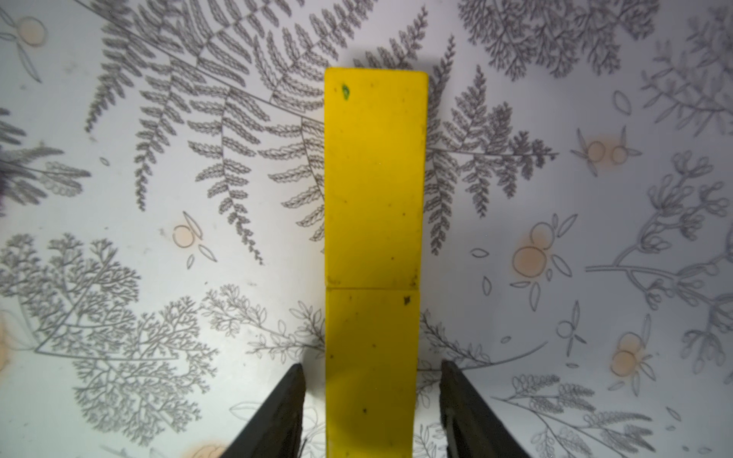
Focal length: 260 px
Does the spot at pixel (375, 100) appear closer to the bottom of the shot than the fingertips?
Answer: No.
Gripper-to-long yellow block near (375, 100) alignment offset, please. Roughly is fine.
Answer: Right: 0 cm, then up: 9 cm.
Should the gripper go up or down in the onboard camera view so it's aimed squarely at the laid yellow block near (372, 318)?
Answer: Up.
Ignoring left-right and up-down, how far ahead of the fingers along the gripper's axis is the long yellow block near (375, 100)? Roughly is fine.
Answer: 2 cm.
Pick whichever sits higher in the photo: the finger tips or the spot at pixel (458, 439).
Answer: The finger tips.
